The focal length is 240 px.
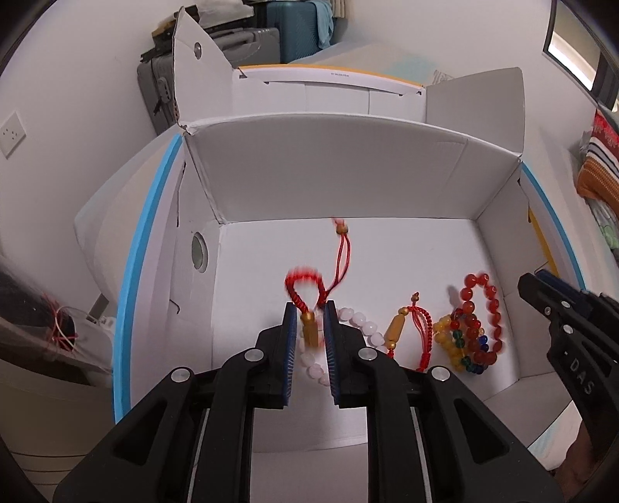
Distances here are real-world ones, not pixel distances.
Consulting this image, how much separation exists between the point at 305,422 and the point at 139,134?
88.6cm

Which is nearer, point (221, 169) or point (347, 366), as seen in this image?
point (347, 366)

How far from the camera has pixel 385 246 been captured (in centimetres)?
23.3

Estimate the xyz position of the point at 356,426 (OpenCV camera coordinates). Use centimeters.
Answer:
(4.0, 13.9, 15.3)

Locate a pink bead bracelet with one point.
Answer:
(363,325)

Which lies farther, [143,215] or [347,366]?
[143,215]

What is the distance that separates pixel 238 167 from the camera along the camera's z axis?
0.175m

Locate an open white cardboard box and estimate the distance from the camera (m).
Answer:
[270,252], 0.224 m

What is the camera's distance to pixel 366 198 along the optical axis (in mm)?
222

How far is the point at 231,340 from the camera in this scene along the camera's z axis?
7.26 inches

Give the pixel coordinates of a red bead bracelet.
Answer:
[491, 305]

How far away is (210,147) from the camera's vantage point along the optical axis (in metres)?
0.153

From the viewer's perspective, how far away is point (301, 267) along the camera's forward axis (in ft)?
0.715

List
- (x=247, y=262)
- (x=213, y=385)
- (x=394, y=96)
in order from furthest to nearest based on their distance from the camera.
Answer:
(x=394, y=96), (x=247, y=262), (x=213, y=385)

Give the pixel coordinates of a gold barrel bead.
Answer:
(309, 329)

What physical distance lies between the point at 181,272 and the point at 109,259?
0.637 ft

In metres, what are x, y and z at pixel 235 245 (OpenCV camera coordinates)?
(-0.071, -0.009, 0.226)

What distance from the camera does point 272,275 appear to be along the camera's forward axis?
0.213m

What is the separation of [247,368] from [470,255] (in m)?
0.271

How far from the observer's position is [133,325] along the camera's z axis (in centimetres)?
8.0

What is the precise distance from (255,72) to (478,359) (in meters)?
0.474
